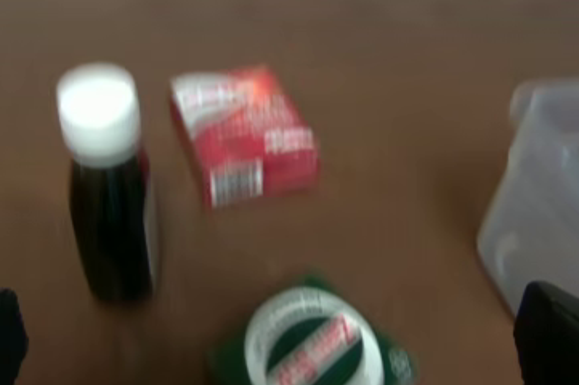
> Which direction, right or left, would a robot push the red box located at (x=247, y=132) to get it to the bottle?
Left
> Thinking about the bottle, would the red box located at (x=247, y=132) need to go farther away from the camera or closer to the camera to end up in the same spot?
Closer
